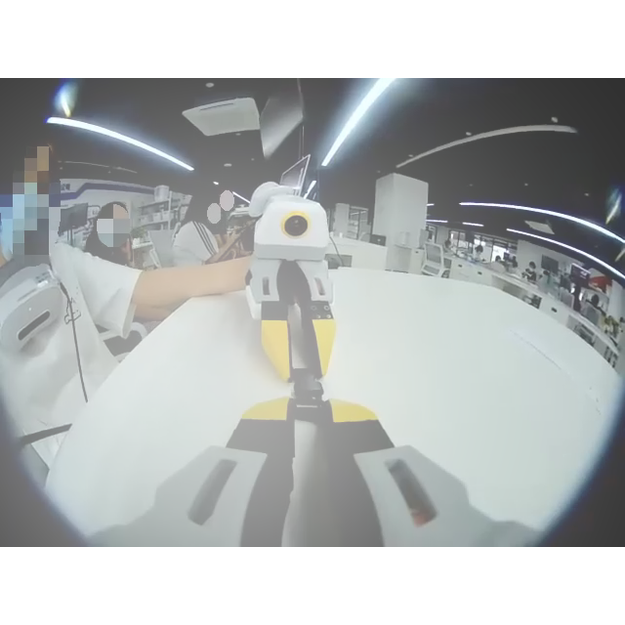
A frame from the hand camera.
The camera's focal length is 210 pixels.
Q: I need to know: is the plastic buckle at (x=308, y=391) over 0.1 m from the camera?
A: yes
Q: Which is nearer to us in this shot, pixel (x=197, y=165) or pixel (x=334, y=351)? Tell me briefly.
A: Of the two, pixel (x=197, y=165) and pixel (x=334, y=351), the one nearest the camera is pixel (x=334, y=351).
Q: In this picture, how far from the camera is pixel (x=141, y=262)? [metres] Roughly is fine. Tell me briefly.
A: The distance between the lens and pixel (x=141, y=262) is 3.0 m.
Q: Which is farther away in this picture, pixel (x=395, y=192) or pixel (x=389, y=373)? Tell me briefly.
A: Of pixel (x=395, y=192) and pixel (x=389, y=373), the one sitting further away is pixel (x=395, y=192).
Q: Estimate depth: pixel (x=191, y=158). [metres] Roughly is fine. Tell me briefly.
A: Pixel (x=191, y=158) appears at a camera distance of 3.3 m.
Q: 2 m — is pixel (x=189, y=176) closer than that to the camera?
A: no
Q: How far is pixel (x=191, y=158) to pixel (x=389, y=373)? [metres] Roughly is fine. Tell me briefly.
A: The distance of pixel (x=191, y=158) from pixel (x=389, y=373) is about 5.8 m.
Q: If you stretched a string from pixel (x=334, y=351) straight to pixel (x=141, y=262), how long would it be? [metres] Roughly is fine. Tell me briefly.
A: As the crow flies, pixel (x=334, y=351) to pixel (x=141, y=262) is 4.6 m.
